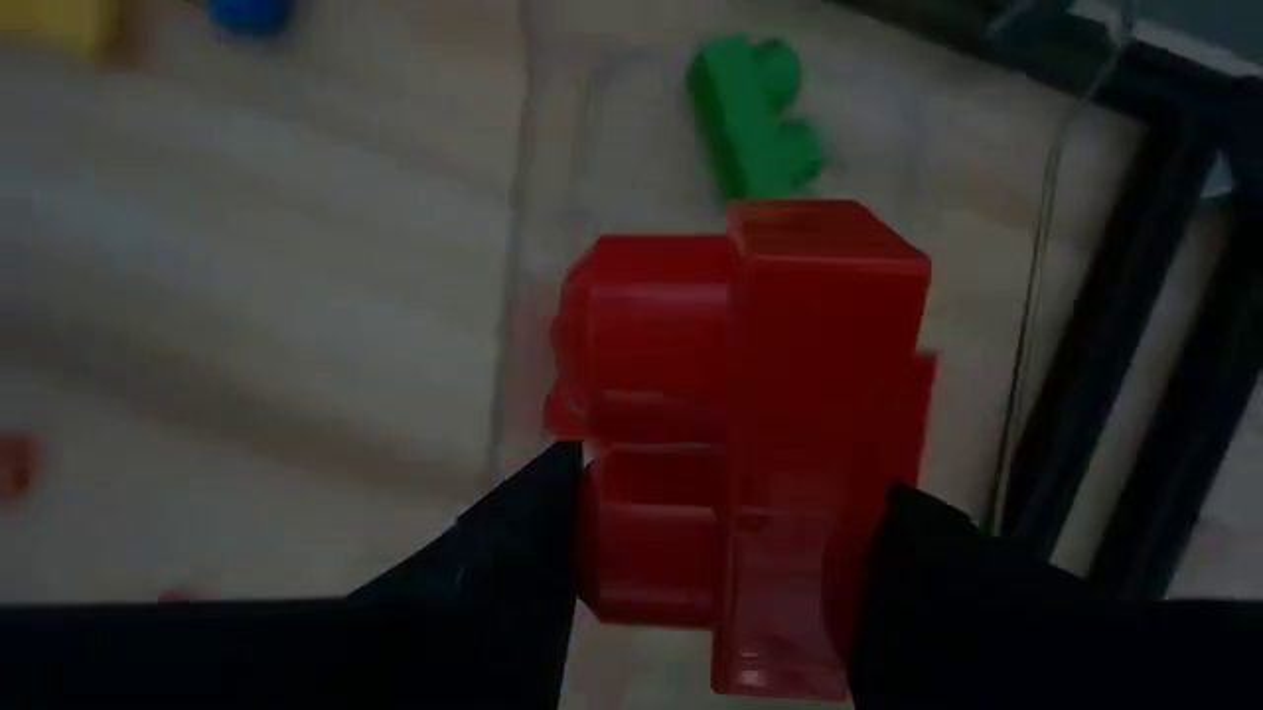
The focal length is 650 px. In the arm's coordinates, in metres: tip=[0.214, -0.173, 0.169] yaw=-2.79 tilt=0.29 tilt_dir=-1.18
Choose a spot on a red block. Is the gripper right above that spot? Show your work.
Red block: pixel (760, 417)
Spot straight below the gripper: (699, 467)
Offset right in the picture ≈ 0.005 m
Offset up in the picture ≈ 0.013 m
Picture right, in the arm's axes = (cos(yaw), sin(yaw)) = (cos(-2.79), sin(-2.79)) = (-0.939, -0.344)
Picture up, in the arm's axes = (-sin(yaw), cos(yaw)) = (0.344, -0.939)
Move = offset right × picture right + offset up × picture up = 0.005 × (-0.939, -0.344) + 0.013 × (0.344, -0.939) = (0.000, -0.014) m
Goal = tip + move = (0.214, -0.173) + (0.000, -0.014) = (0.214, -0.187) m
Distance to move = √(0.000² + (-0.014)²) = 0.014 m
Lined up (within 0.02 m)? 0.014 < 0.02, so yes
